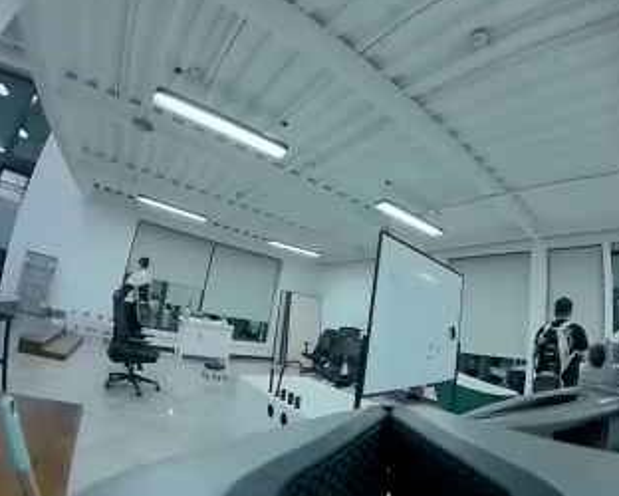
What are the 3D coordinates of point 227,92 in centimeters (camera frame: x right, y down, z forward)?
(-74.9, -133.1, 249.3)

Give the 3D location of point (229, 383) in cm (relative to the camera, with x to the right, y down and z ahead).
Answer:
(-127.0, 201.6, 435.2)

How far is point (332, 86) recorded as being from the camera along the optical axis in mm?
2177

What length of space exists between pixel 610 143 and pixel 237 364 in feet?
21.125

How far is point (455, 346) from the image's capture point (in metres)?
2.104

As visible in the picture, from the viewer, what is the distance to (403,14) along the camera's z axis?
143.7 centimetres

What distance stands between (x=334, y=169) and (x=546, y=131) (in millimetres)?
2256

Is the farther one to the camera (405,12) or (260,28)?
(260,28)

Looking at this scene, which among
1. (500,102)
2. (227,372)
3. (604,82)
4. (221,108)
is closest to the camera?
(604,82)

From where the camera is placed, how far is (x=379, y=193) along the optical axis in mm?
3786

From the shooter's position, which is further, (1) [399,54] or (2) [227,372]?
(2) [227,372]

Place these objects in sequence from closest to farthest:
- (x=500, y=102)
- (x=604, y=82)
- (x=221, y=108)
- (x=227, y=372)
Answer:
(x=604, y=82)
(x=500, y=102)
(x=221, y=108)
(x=227, y=372)

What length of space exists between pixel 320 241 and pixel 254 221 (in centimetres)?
121.7

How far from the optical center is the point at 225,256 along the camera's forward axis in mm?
5674

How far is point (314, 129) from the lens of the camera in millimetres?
2782

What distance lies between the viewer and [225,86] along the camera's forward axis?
2.419 m

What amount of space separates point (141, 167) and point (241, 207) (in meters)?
1.677

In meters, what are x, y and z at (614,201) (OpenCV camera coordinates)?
(3.339, -0.584, 2.252)

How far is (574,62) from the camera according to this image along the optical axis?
1228 millimetres

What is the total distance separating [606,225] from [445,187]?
2.231 m

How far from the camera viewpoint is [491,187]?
2677mm

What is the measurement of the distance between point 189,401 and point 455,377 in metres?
2.944

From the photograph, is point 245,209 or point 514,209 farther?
point 245,209
